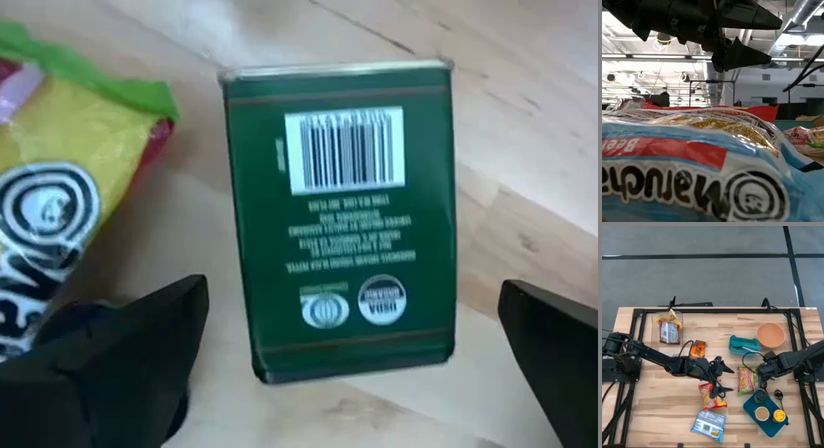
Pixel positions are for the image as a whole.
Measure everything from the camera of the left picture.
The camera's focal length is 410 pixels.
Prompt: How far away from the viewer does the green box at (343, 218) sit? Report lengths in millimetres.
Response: ~101 mm.

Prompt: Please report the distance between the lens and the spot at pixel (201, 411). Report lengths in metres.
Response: ~0.14 m.

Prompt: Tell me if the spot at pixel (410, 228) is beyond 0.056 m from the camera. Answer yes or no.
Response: Yes.

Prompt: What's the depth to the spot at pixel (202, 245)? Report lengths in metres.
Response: ~0.13 m.

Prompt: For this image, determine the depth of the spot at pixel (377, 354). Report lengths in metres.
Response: ~0.11 m.

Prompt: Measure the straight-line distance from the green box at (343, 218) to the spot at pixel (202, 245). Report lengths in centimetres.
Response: ~5 cm.

